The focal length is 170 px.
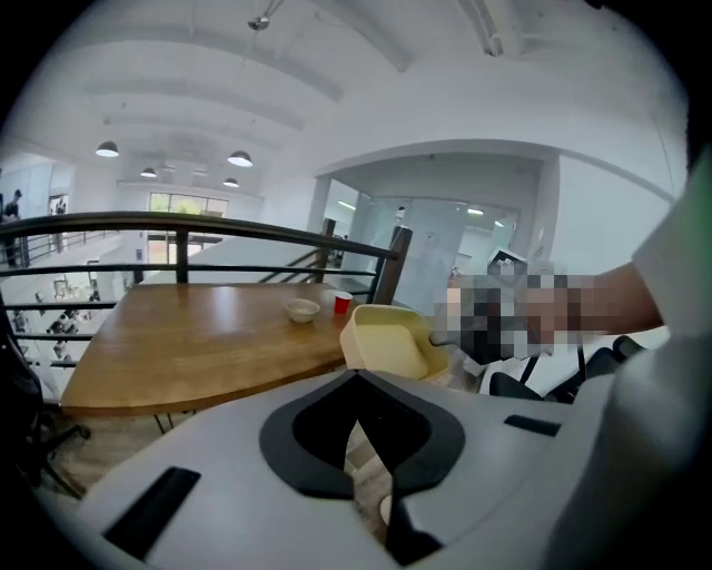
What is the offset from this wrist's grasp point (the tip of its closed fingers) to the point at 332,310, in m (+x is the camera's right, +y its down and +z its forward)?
(-0.098, 0.037, 0.576)

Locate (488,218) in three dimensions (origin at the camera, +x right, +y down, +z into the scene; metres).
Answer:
(2.610, -1.345, 2.615)

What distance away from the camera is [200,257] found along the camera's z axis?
1.575 m

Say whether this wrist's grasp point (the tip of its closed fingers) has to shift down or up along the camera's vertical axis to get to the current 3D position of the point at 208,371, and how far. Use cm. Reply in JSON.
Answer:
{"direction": "down", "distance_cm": 11.3}

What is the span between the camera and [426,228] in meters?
3.234

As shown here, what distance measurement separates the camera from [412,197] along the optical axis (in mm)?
3417

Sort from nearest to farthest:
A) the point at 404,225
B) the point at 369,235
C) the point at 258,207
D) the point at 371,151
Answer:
the point at 371,151, the point at 404,225, the point at 369,235, the point at 258,207

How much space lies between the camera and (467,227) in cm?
301.1

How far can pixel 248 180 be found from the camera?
469.8 cm

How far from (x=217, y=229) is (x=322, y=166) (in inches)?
103.09

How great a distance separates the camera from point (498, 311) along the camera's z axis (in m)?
0.200

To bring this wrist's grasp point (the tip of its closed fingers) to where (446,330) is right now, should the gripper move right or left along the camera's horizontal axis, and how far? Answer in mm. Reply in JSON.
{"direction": "right", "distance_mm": 142}

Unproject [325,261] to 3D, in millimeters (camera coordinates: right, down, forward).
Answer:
(-465, -440, 2695)

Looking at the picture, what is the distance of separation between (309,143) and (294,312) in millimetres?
3926

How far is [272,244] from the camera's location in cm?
217.0

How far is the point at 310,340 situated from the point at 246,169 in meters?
6.533

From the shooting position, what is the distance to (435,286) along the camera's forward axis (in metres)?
3.144

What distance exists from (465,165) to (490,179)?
51.0 centimetres

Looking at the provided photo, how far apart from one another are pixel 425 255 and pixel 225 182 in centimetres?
642.4

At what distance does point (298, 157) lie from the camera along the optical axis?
123.92 inches

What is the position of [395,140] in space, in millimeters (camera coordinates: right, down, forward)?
(458, -1629, 1484)

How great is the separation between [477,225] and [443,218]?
72.2 centimetres

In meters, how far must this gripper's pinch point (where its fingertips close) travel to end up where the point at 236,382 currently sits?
0.309

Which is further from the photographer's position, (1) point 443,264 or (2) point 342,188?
(2) point 342,188

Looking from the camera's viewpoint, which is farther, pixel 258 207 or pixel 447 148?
pixel 258 207

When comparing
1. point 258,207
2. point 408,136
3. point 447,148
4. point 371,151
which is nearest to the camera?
point 447,148

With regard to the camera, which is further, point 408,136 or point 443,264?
point 443,264
